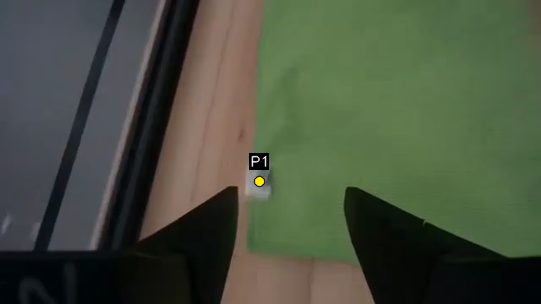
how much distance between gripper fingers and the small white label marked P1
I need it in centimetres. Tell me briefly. 8.3 centimeters in a straight line.
